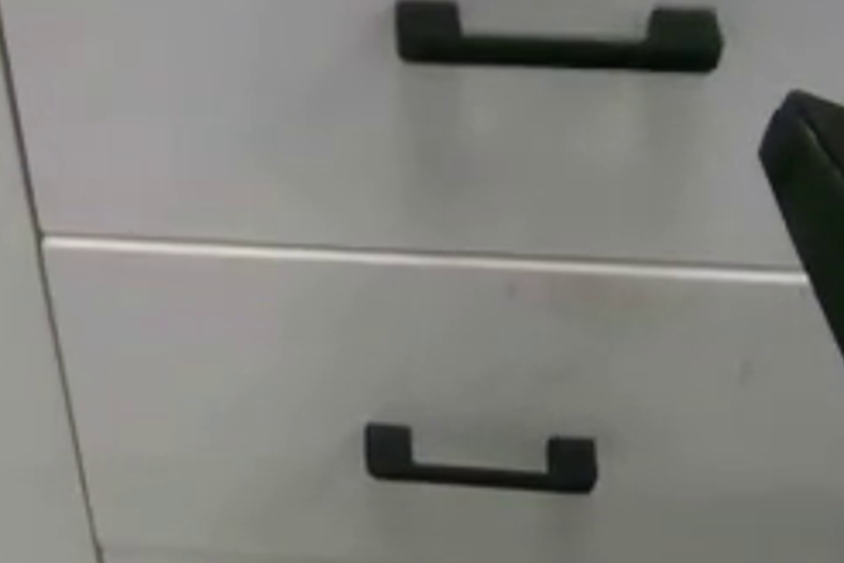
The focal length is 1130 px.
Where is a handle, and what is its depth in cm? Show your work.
Location: (677, 49)
Edge pixels: (395, 33), (721, 41)
Apparent span = sqrt((721 - 395)^2 + (41 - 33)^2) = 326 px
Real span: about 10.2 cm
Distance from the camera = focal length * real span / apparent span = 1130 * 10.2 / 326 = 35.4 cm
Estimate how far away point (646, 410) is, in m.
0.48
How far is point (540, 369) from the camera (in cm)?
46.9
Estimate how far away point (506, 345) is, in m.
0.46
